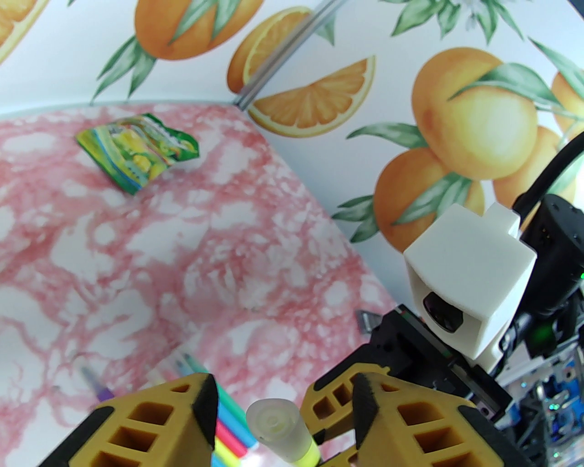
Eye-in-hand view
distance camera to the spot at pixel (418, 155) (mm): 621
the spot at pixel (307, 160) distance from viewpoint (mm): 747
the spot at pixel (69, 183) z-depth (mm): 298
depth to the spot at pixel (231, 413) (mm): 269
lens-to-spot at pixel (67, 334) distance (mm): 216
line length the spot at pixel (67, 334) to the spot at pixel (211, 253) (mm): 221
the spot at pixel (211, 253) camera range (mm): 399
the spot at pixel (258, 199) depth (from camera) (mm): 541
